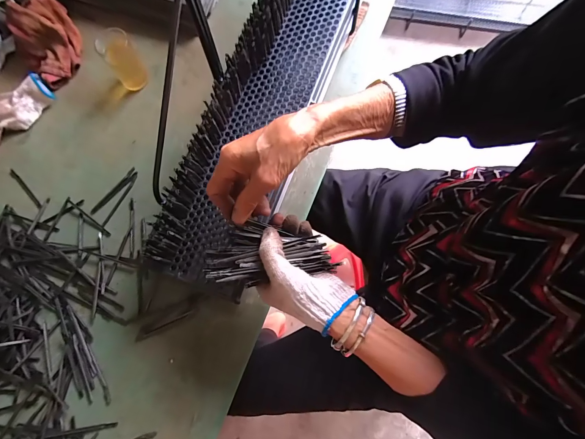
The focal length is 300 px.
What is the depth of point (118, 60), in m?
0.519
